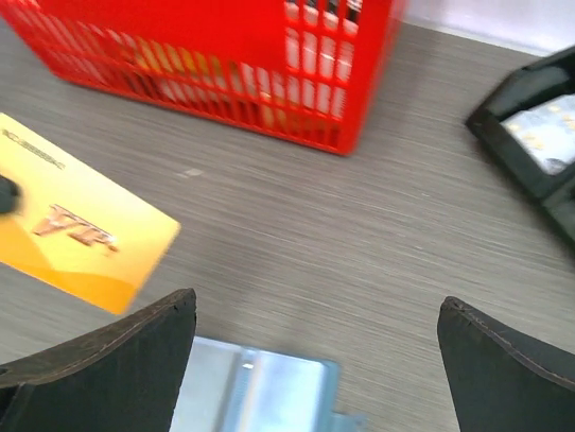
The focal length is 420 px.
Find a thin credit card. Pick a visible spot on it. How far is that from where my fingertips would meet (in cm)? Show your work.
Where the fingertips would meet: pixel (314, 304), depth ≈ 14.9 cm
Thin credit card: pixel (79, 234), depth ≈ 18.5 cm
Forward = object depth − fingertip depth = 18.5 − 14.9 = 3.6 cm
Right of the fingertips ≈ -10.6 cm
Down from the fingertips ≈ -2.7 cm
Distance = √(forward² + right² + down²) = √(3.6² + (-10.6)² + (-2.7)²) = 11.5 cm
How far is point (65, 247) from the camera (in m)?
0.183
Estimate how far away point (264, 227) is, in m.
0.422
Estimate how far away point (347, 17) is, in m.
0.299
